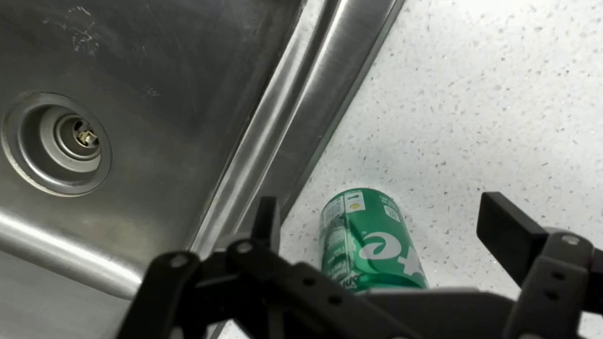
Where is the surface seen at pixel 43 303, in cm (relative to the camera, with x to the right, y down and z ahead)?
(-26.5, 13.8, 38.8)

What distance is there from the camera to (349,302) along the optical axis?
8.5 centimetres

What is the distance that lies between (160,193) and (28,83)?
0.161 metres

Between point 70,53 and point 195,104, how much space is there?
12.3 cm

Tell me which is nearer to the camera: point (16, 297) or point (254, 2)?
point (254, 2)

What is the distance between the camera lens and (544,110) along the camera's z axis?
240mm

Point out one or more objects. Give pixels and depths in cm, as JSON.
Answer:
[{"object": "drain", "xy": [56, 144], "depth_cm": 40.0}]

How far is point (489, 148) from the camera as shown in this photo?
25.0 cm

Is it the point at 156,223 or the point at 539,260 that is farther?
the point at 156,223

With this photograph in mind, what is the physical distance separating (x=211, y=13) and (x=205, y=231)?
197 millimetres

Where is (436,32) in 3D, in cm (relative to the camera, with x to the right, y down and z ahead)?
(8.3, -8.4, 22.8)

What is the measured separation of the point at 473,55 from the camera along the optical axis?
23.2cm

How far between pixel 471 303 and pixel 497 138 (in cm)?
18.6

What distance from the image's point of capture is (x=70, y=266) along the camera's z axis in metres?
0.422

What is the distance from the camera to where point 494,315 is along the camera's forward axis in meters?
0.088

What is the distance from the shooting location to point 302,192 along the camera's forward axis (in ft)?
0.869

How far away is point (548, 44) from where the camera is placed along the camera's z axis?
0.229m

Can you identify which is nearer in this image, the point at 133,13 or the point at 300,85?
the point at 300,85
